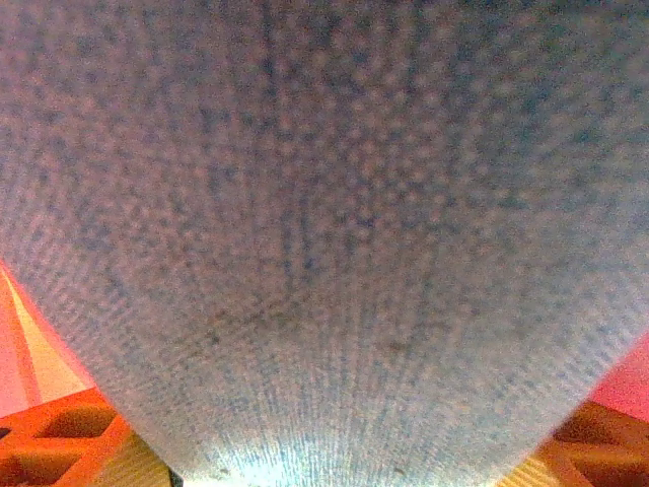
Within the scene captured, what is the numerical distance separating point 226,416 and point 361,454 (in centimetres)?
2.1

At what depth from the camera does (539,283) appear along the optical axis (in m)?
0.042

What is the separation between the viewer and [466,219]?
40 mm

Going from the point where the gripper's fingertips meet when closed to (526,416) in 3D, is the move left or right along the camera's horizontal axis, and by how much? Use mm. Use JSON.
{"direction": "right", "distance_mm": 26}

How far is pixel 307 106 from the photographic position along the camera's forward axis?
3.6cm

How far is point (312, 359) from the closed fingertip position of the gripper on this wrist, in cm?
4.7

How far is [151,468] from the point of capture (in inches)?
2.50

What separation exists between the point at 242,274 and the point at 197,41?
2.3 centimetres

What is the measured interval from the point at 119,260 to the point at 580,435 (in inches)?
2.93

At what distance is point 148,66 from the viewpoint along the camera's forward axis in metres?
0.035

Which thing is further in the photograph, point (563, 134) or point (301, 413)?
point (301, 413)

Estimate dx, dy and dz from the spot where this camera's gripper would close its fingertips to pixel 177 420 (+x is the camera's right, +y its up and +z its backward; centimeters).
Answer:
(-2.2, 0.8, 3.6)

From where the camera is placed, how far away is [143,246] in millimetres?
44

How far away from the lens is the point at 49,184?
4.1 cm

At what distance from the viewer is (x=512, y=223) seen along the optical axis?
4.0cm

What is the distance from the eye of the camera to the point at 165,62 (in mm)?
35

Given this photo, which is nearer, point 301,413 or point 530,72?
point 530,72

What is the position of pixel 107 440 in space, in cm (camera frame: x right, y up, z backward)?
(-3.3, -3.1, -6.1)

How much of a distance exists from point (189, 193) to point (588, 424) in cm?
7.1

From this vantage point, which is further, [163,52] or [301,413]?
[301,413]

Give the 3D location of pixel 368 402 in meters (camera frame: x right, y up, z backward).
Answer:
(0.006, -0.022, -0.054)

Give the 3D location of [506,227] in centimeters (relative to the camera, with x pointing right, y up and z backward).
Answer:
(1.9, 0.1, -4.0)

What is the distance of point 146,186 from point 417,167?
27 millimetres

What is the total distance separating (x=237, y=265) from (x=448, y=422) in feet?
0.116
